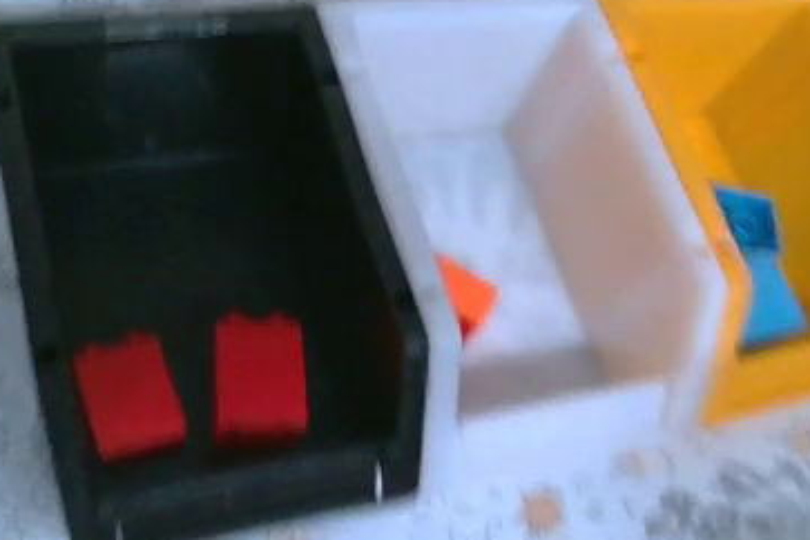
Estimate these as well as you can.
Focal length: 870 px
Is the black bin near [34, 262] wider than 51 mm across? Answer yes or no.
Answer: Yes
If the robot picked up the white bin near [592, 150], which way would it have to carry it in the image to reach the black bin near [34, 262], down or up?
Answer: Down
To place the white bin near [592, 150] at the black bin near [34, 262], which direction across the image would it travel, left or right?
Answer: Left
